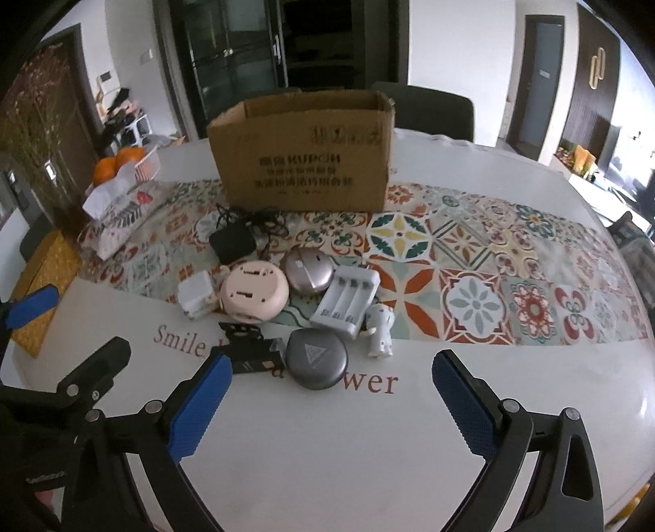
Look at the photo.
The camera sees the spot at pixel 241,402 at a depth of 20.5 cm.
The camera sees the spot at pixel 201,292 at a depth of 24.6 cm.
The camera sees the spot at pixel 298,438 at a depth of 18.5 cm.
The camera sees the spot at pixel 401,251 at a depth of 30.6 cm.
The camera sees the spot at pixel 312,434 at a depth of 18.7 cm.
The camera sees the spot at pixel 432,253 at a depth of 30.1 cm.
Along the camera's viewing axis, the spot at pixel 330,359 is 20.2 cm out.
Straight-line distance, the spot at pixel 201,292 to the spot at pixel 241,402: 12.2 cm.
